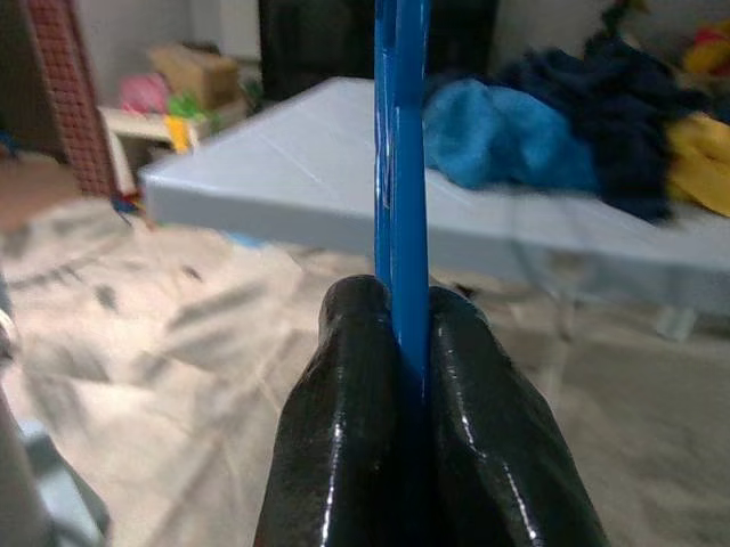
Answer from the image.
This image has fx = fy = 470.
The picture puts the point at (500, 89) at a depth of 18.5 inches.
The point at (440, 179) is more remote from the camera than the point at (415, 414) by 15.6 inches.
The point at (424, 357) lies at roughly 2.8 inches from the camera.
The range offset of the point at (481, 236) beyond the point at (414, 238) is 11.7 inches.
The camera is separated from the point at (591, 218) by 16.3 inches.
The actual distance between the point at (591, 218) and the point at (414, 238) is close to 14.9 inches.
